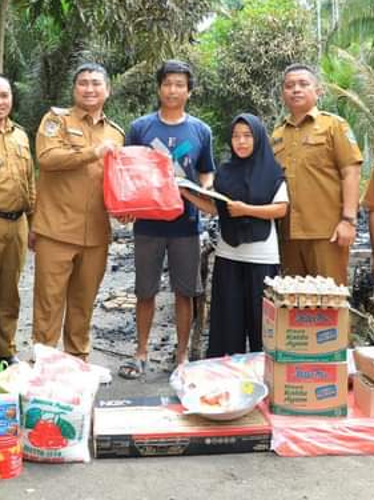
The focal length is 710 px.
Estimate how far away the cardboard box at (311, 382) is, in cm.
333.6
